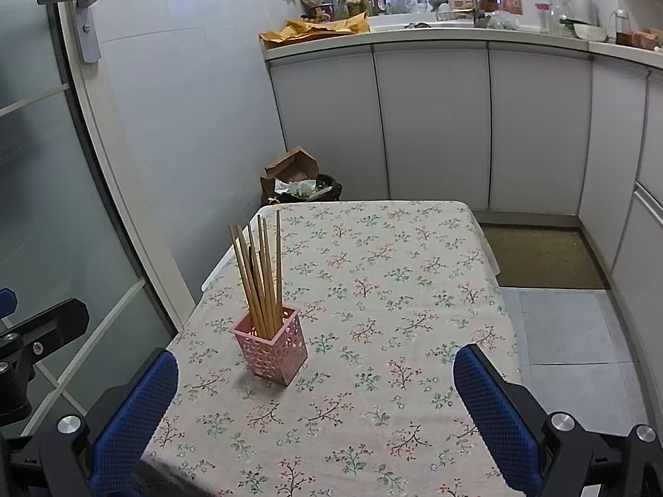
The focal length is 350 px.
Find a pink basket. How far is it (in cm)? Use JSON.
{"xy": [277, 359], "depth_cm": 45.6}
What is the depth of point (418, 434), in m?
0.391
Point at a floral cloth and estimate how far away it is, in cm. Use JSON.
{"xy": [370, 449], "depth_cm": 38.5}
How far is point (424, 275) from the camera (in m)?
0.659
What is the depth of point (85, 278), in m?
0.441
